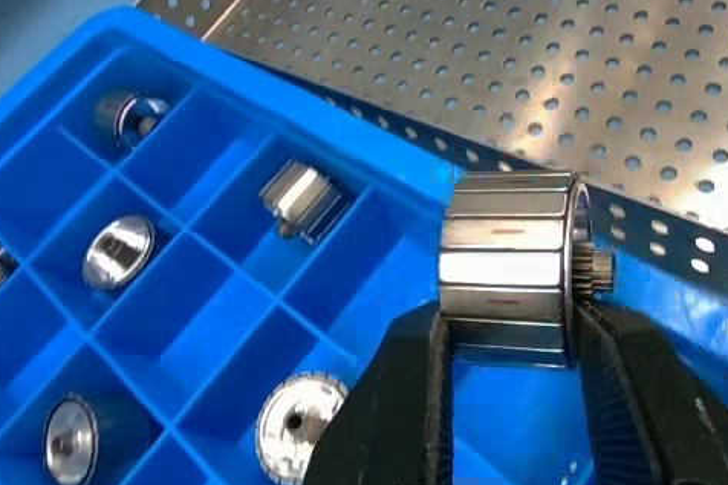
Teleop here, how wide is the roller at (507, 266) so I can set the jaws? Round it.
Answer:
Something like 3 centimetres.
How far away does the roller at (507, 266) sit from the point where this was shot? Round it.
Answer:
Close to 9 centimetres.
